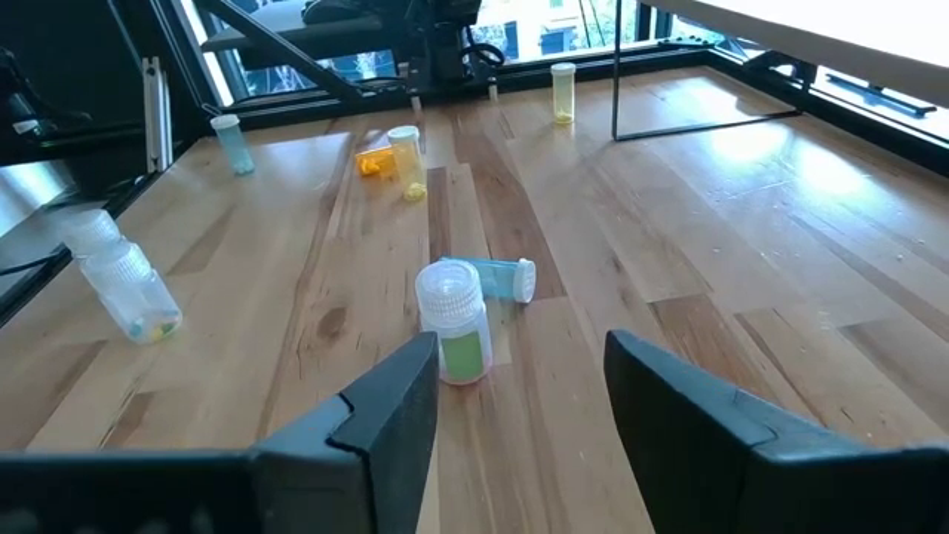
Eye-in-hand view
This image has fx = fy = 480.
Tool tip moves 6 inches along its heading. Still short of the white cap at (450, 295) afterwards? True or false? false
Left of the end effector or right of it, where's the white cap at (450, 295)? left
